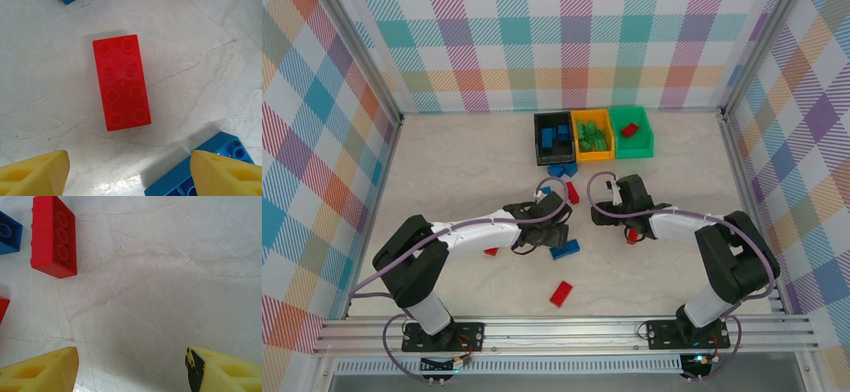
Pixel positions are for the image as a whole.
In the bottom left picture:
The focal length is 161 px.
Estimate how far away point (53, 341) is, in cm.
14.0
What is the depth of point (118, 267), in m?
0.135
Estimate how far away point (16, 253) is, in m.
0.172
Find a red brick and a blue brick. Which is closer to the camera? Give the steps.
Red brick: pixel (54, 236), depth ≈ 12.7 cm
Blue brick: pixel (8, 232), depth ≈ 16.1 cm
Comparison: 12.7 < 16.1
Closer to the camera: red brick
